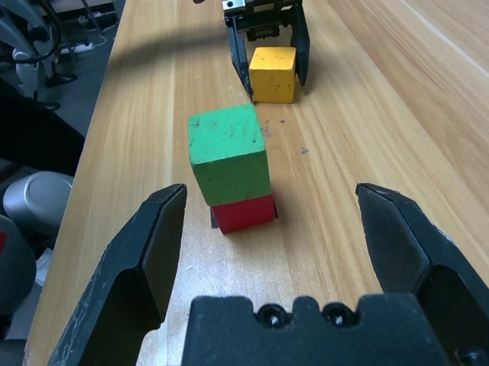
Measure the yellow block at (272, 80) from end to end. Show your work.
Real size: about 5.3 cm
Opposite edges: (272, 47), (272, 102)
Size in the image = 102 - 47 = 55 px
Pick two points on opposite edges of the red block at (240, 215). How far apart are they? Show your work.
Real size: about 3.9 cm
Opposite edges: (217, 220), (273, 208)
Size in the image = sqrt((273 - 217)^2 + (220 - 208)^2) = 57 px
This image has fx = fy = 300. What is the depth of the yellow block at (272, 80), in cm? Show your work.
Distance = focal length * real size / size in the image = 300 * 5.3 / 55 = 28.9 cm
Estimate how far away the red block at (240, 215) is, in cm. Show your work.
Distance = focal length * real size / size in the image = 300 * 3.9 / 57 = 20.5 cm
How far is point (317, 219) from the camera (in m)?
0.214
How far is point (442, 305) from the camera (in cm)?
7.5
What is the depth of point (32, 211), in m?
0.404
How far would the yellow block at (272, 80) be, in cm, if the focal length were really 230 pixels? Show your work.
Distance = focal length * real size / size in the image = 230 * 5.3 / 55 = 22.2 cm
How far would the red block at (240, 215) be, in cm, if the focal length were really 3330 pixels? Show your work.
Distance = focal length * real size / size in the image = 3330 * 3.9 / 57 = 227.8 cm
